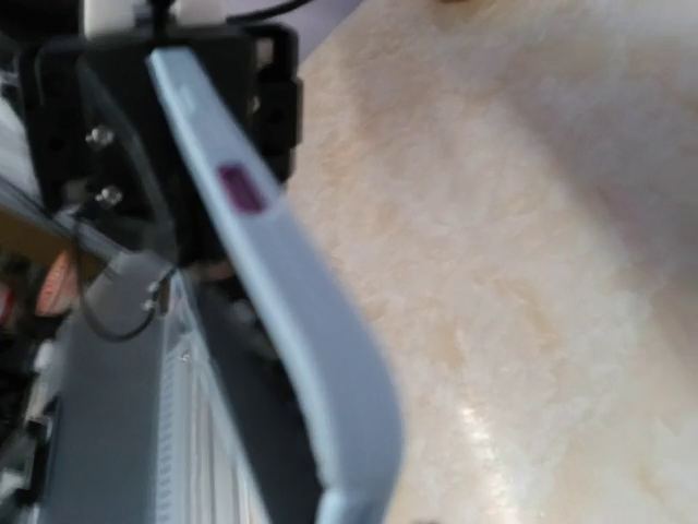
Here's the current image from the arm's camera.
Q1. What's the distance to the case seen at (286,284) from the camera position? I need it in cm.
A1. 7.3cm

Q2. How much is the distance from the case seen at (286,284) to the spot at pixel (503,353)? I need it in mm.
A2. 223mm

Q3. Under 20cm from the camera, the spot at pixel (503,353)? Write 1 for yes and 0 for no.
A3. 0

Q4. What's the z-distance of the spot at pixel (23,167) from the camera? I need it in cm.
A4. 44.2cm

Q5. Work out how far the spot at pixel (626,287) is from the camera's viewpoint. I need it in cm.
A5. 23.8cm

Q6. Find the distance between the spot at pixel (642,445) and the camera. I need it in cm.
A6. 20.4cm

